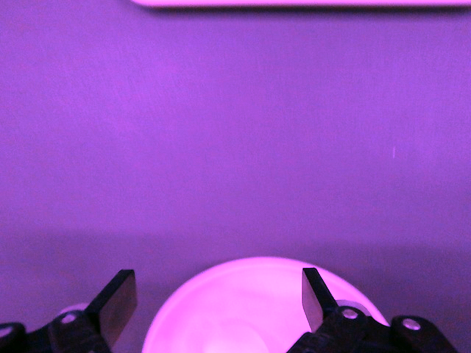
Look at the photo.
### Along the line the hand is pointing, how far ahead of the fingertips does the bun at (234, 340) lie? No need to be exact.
~7 centimeters.

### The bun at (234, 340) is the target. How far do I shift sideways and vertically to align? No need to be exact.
Right: 1 centimeter, then down: 8 centimeters.

